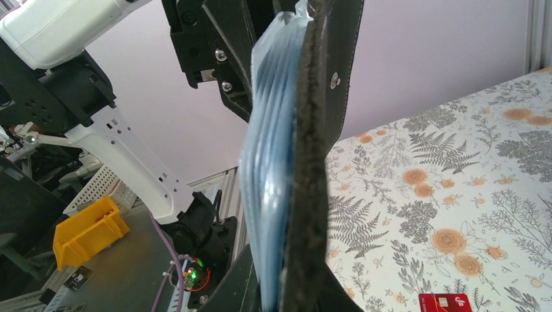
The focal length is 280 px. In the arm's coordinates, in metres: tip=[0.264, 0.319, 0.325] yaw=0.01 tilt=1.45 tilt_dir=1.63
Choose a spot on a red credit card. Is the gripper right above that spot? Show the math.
Red credit card: pixel (441, 299)
Going straight down, the gripper lands: below the image
Error right in the image ≈ 0.087 m
Error up in the image ≈ 0.137 m
Image right, in the arm's axes = (cos(yaw), sin(yaw)) = (cos(0.01), sin(0.01)) = (1.000, 0.010)
Image up, in the arm's axes = (-sin(yaw), cos(yaw)) = (-0.010, 1.000)
Move = error right × image right + error up × image up = 0.087 × (1.000, 0.010) + 0.137 × (-0.010, 1.000) = (0.086, 0.138) m
Goal = tip + move = (0.264, 0.319) + (0.086, 0.138) = (0.350, 0.457) m
Length of the move = √(0.086² + 0.138²) = 0.163 m
Lined up (within 0.02 m)? 0.163 ≥ 0.02, so no
